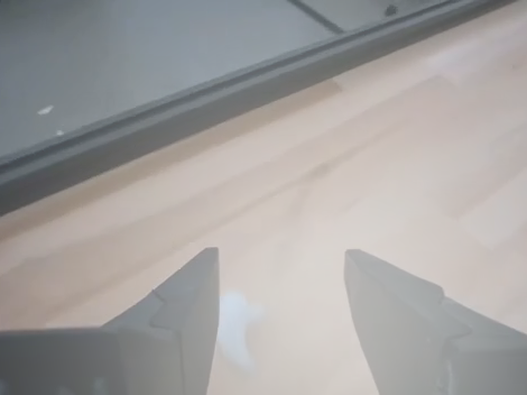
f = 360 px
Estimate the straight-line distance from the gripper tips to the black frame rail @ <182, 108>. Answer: That's about 15.1 centimetres.
